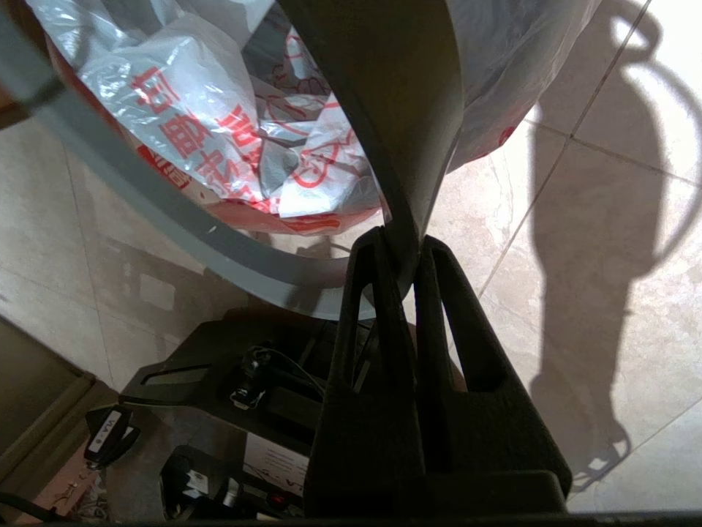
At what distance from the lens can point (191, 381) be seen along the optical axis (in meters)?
0.514

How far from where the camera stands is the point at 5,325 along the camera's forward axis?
3.535ft

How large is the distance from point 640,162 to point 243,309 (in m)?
0.578

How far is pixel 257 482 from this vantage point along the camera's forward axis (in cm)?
52.8

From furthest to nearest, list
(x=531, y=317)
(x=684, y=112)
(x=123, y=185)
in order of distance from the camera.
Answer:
(x=531, y=317), (x=684, y=112), (x=123, y=185)

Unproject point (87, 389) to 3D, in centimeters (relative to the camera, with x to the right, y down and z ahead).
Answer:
(-60.3, 28.7, 109.3)

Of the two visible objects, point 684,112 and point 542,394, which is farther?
point 542,394

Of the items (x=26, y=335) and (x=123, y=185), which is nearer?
(x=123, y=185)

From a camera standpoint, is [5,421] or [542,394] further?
[5,421]

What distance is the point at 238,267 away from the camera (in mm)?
219

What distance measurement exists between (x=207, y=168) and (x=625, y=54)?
36.0 centimetres

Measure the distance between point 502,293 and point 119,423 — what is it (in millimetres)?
448

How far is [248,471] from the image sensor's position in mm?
519

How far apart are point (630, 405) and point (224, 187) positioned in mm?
611

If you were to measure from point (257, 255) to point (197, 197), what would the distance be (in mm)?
52

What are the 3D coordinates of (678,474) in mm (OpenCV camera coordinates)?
(469, 302, 654)

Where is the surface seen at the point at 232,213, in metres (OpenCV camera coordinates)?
(-0.062, -0.026, 0.247)

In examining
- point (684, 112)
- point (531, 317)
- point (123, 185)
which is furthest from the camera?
point (531, 317)

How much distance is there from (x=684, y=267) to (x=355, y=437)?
0.527 m

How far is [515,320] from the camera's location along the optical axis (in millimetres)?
592

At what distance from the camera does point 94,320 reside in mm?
942

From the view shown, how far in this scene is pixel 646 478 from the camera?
2.232 feet

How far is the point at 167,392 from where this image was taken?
515mm
